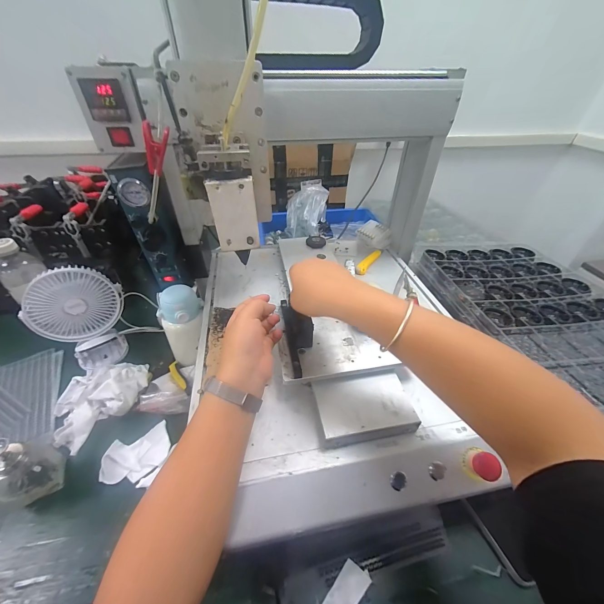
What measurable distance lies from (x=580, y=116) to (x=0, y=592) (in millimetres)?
1886

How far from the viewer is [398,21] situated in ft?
3.60

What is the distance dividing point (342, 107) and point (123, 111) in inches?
13.04

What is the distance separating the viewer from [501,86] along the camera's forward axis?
1108 mm

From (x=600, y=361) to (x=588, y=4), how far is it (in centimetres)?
128.3

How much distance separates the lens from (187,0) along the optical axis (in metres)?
0.28

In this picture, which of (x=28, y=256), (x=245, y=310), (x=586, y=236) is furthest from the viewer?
(x=586, y=236)

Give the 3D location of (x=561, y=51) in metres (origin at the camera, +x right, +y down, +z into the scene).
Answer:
(0.942, -0.909, 0.978)

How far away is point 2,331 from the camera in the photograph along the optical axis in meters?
0.66

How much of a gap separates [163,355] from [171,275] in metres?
0.18

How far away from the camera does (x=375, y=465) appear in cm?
32.0

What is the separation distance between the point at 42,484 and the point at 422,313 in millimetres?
587

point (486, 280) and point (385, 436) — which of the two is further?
point (486, 280)

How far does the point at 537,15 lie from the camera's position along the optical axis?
955 mm

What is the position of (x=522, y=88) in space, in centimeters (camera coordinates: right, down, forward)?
(88.4, -85.5, 108.1)

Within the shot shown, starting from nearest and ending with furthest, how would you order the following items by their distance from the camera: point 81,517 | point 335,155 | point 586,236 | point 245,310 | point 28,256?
point 245,310 → point 81,517 → point 28,256 → point 335,155 → point 586,236

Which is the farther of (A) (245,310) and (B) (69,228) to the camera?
(B) (69,228)

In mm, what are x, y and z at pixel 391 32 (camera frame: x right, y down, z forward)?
(370, -1116, 1121)

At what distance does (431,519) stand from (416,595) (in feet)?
0.27

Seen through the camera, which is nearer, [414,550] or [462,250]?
[414,550]

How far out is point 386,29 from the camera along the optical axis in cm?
111.1

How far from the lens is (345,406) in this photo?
0.34 meters

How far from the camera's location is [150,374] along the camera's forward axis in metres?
0.55
